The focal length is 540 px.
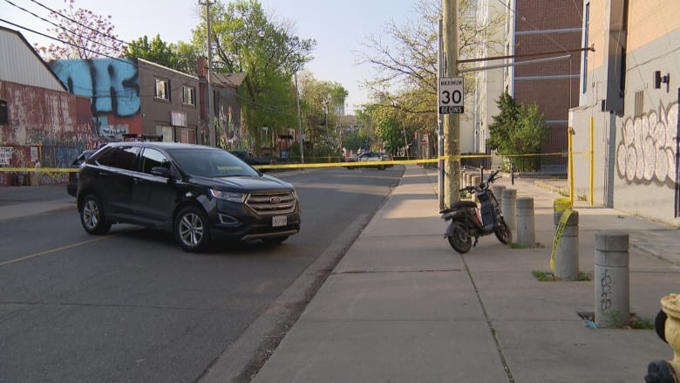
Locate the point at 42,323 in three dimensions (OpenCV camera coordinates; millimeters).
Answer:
(-2958, 1308, 5383)

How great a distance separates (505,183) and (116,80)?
83.1ft

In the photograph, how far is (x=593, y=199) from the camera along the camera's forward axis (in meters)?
15.0

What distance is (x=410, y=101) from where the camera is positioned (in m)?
30.8

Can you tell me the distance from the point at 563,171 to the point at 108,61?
28798 mm

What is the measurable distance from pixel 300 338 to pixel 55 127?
25.6m

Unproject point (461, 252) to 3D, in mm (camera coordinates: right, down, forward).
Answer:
(1883, 945, 8391)

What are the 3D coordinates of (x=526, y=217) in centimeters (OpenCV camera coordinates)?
(300, 42, 872)

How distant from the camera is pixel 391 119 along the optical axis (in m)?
36.8

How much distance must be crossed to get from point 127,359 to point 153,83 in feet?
115

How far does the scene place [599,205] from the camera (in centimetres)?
1447

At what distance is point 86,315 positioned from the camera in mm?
5641

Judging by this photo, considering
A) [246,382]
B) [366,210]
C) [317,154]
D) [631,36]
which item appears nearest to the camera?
[246,382]

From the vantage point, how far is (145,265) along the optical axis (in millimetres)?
7953

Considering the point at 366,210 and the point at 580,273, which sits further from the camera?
the point at 366,210

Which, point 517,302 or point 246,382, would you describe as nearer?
point 246,382

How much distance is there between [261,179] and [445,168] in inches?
230

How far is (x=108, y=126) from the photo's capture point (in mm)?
35562

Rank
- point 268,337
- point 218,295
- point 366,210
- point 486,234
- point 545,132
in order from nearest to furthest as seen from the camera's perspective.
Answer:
point 268,337 → point 218,295 → point 486,234 → point 366,210 → point 545,132

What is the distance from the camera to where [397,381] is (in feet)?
12.8

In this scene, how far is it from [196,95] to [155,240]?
35.6m

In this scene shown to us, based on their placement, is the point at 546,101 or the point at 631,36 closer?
the point at 631,36

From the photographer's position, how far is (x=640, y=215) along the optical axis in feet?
39.5
